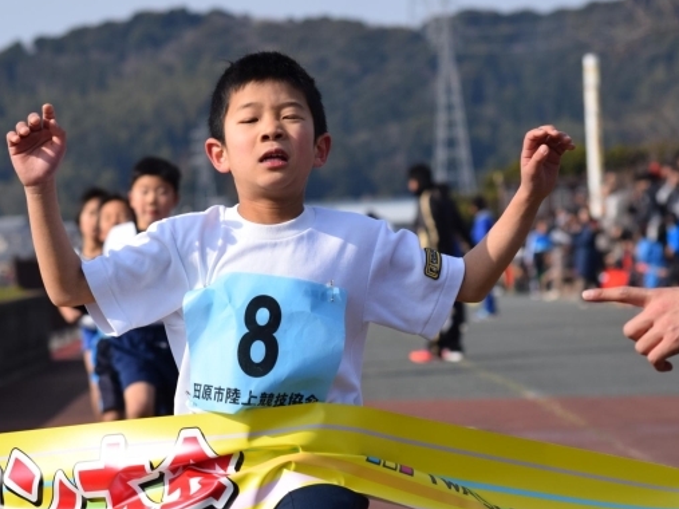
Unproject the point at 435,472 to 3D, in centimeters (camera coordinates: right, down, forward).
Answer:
(28, 62, 835)

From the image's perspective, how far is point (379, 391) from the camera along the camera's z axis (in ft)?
87.7

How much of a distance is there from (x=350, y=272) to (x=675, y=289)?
5.00 feet

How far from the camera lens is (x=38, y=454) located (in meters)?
8.29

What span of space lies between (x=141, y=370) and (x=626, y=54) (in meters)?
33.7

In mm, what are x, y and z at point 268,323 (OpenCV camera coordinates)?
(-198, 193, 8146)

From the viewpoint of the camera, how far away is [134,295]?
27.3 feet

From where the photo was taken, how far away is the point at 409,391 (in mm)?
26500

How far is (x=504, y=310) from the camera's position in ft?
192

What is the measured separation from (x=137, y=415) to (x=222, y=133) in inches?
233

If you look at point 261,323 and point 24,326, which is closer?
point 261,323

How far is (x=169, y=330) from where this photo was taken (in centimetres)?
884

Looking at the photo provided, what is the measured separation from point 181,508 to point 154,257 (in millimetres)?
803

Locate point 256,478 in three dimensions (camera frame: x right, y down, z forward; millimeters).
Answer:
(-227, 613, 7959)

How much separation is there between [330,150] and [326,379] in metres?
1.14

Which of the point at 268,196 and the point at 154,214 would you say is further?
the point at 154,214

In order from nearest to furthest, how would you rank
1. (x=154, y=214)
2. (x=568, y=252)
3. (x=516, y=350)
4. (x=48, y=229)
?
1. (x=48, y=229)
2. (x=154, y=214)
3. (x=516, y=350)
4. (x=568, y=252)

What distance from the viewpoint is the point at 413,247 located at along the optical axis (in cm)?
863

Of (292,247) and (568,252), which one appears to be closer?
(292,247)

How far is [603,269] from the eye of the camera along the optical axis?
208 feet

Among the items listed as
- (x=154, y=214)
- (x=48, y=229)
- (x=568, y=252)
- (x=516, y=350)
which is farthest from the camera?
(x=568, y=252)

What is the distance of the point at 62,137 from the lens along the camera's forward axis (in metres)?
7.80

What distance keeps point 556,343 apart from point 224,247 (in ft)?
94.2
